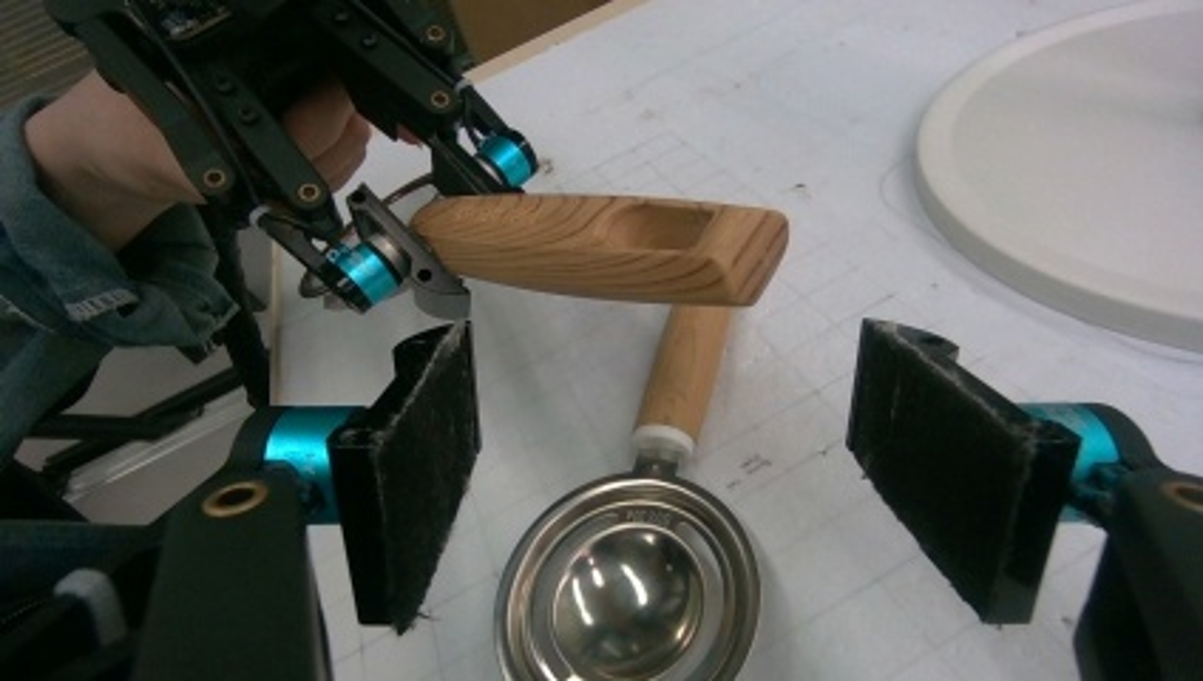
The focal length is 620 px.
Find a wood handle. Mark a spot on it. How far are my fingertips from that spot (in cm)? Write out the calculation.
Where the fingertips would meet: pixel (651, 375), depth ~ 11.2 cm
Wood handle: pixel (682, 375), depth ~ 20.2 cm
Ahead = object depth - fingertip depth = 20.2 - 11.2 = 9.0 cm
Right of the fingertips ~ 1.7 cm
Down from the fingertips ~ 0.6 cm
Distance = sqrt(ahead**2 + right**2 + down**2) = sqrt(9.0**2 + 1.7**2 + 0.6**2) = 9.2 cm
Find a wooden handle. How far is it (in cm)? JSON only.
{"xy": [639, 248], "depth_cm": 10.1}
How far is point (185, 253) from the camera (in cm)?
27.3
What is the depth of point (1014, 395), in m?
0.18
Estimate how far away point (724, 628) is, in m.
0.15
